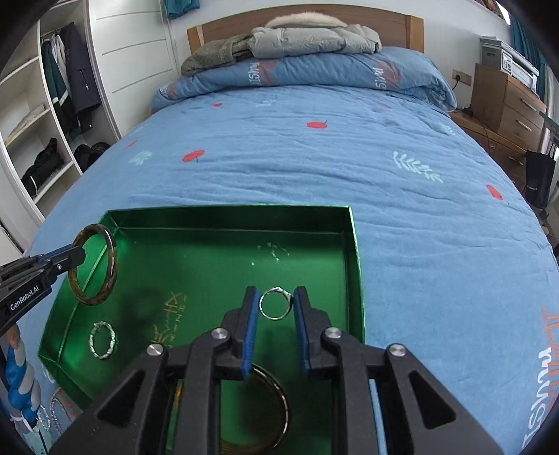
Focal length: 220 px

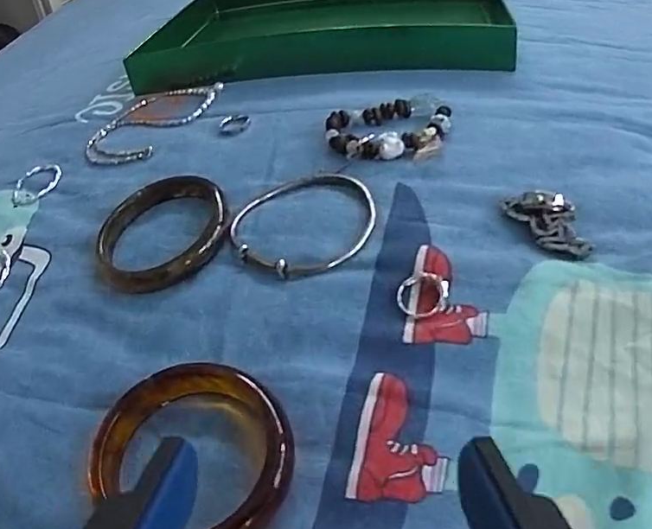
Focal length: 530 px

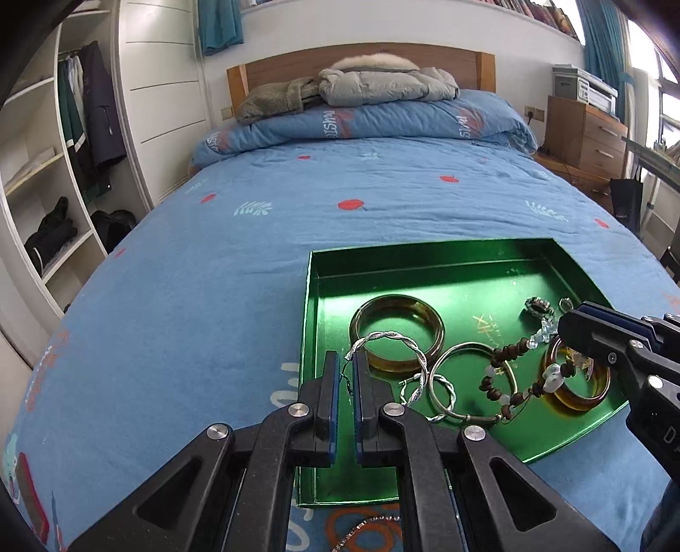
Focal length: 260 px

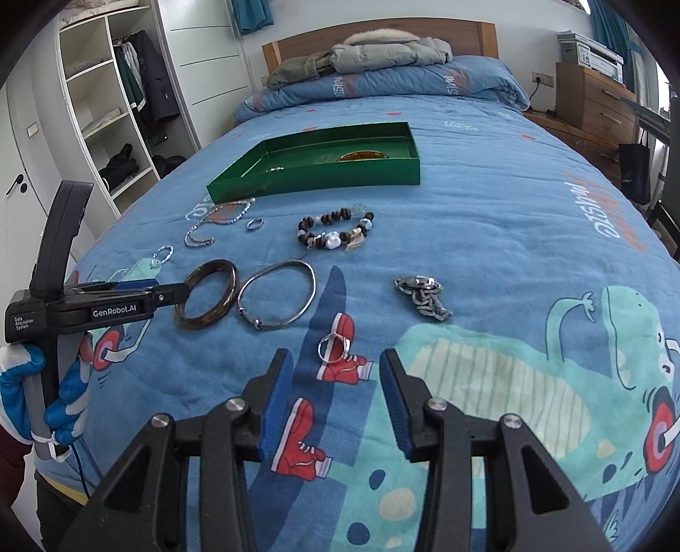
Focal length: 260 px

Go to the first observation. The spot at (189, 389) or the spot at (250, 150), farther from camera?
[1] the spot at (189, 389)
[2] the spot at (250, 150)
[2] the spot at (250, 150)
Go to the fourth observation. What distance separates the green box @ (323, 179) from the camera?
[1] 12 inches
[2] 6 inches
[1] 12 inches
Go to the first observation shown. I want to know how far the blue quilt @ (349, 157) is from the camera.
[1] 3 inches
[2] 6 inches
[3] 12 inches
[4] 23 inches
[3] 12 inches
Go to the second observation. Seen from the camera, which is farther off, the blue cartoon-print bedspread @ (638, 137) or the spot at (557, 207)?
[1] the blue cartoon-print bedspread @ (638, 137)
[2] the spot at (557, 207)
[1] the blue cartoon-print bedspread @ (638, 137)
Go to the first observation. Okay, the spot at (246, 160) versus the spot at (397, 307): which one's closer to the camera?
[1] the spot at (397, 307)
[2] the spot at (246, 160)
[1] the spot at (397, 307)
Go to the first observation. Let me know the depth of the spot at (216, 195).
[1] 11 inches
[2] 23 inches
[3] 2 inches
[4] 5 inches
[1] 11 inches
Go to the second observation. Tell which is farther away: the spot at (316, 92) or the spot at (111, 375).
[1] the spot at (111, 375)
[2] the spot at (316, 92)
[2] the spot at (316, 92)
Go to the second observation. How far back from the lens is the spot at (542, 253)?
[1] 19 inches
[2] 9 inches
[2] 9 inches
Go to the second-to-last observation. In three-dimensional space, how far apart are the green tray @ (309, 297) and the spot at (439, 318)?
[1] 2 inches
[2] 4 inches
[2] 4 inches
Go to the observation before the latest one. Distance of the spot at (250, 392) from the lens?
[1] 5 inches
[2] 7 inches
[2] 7 inches
